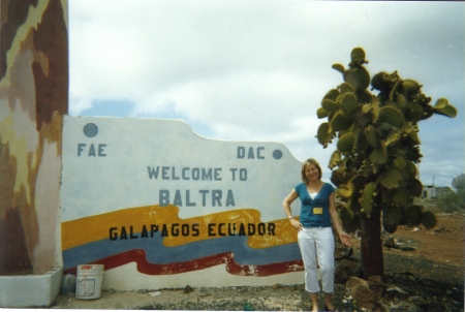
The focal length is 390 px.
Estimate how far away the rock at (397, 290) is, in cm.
488.3
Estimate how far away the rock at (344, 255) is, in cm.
557.4
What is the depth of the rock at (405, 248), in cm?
736.9
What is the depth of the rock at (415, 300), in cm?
468.4
